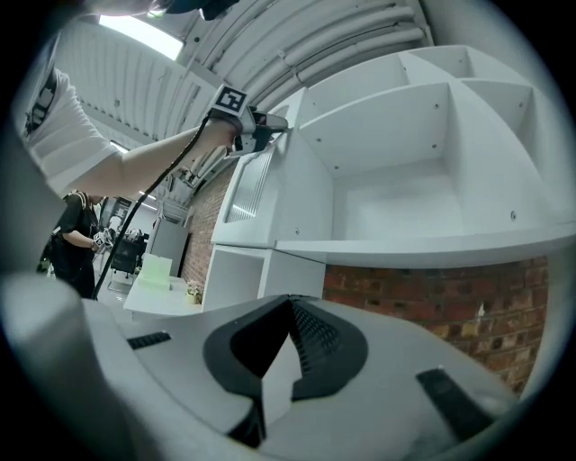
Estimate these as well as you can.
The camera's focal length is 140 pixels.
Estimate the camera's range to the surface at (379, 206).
roughly 14.5 inches
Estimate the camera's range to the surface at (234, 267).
roughly 17.8 inches
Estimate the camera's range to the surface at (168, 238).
roughly 66.6 inches
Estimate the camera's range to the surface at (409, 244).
roughly 4.5 inches
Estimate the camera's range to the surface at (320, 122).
roughly 11.3 inches
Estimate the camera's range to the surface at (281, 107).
roughly 19.9 inches
